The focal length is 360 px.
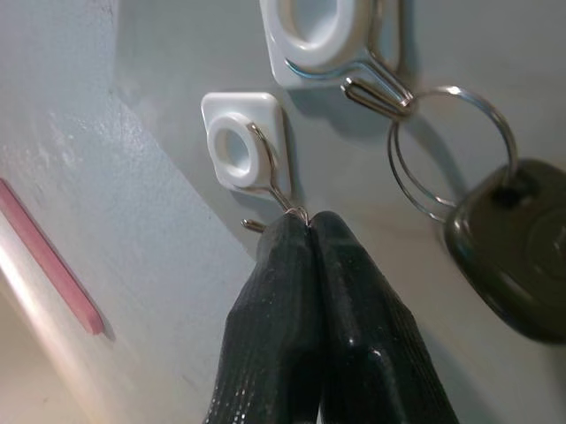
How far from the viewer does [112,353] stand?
52.0 cm

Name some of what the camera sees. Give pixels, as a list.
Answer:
- wire hook [265,177]

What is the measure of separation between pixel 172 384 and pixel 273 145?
14.39 inches

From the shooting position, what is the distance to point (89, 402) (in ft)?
2.916

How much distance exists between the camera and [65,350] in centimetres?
80.9

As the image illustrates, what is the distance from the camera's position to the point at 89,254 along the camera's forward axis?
1.242ft

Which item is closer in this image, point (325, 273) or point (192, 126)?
point (325, 273)

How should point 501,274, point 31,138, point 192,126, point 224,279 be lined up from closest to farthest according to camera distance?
point 501,274, point 192,126, point 224,279, point 31,138

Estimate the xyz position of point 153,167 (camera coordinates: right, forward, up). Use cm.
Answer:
(-7.4, 20.6, 2.4)

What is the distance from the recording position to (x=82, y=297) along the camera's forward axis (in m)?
0.475

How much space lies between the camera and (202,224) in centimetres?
19.3

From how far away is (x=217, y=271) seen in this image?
0.672 ft

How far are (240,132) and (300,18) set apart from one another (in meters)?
0.046

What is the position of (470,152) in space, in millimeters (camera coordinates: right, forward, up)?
(44, 82, 13)

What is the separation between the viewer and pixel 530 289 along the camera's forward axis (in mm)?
66

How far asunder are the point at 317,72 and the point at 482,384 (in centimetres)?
10.2

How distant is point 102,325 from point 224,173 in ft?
1.432

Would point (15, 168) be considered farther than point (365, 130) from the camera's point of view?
Yes
